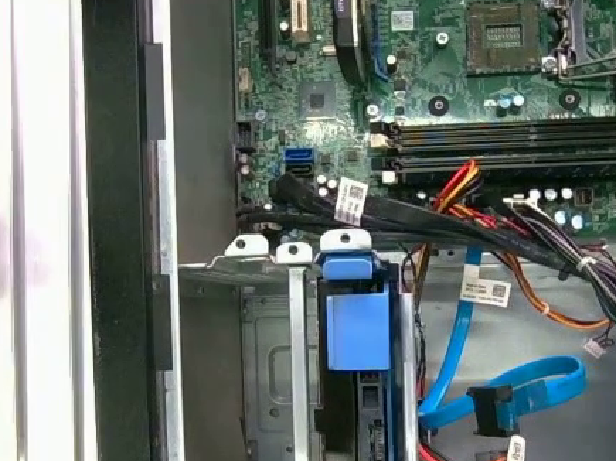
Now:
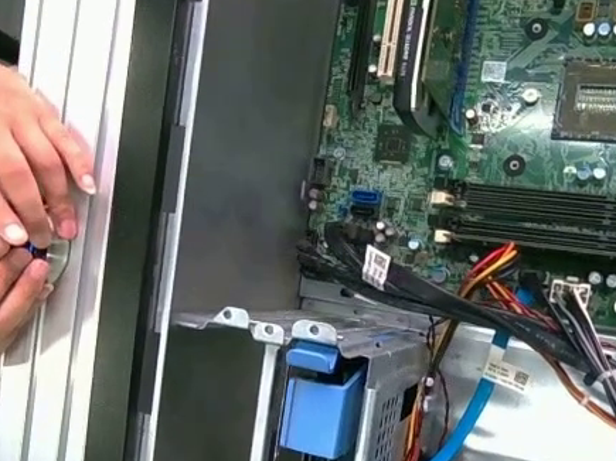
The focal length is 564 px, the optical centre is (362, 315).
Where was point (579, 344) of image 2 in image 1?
[552, 241]
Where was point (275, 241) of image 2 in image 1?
[221, 204]
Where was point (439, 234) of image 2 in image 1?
[386, 174]
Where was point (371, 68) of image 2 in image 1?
[283, 26]
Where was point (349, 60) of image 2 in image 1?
[254, 22]
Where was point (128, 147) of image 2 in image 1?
[97, 70]
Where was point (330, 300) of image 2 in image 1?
hidden
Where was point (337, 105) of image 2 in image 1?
[250, 68]
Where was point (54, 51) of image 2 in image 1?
out of view
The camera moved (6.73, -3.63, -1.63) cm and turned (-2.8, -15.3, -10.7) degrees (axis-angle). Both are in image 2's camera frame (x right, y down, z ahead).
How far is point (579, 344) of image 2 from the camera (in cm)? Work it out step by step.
Match in image 1: (552, 241)
Lens distortion: small
With the camera's turn undone = (552, 241) rotated by (2.8, 15.3, 10.7) degrees = (758, 258)
Parallax in x = 758 − 579 = 179 px
Pixels from centre = 758 − 362 = 396 px
Depth = (focal length × move right − pixels from centre × move ahead) / parallax = (564 × 6.73 − 396 × (-1.63)) / 179 = (3795.72 − (-645.48)) / 179 = 4441.2 / 179 = 24.8 cm
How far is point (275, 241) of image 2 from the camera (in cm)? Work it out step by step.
Match in image 1: (221, 204)
Lens distortion: small
With the camera's turn undone = (221, 204) rotated by (2.8, 15.3, 10.7) degrees = (398, 168)
Parallax in x = 398 − 275 = 123 px
Pixels from centre = 398 − 362 = 36 px
Depth = (focal length × move right − pixels from centre × move ahead) / parallax = (564 × 6.73 − 36 × (-1.63)) / 123 = (3795.72 − (-58.68)) / 123 = 3854.4 / 123 = 31.3 cm
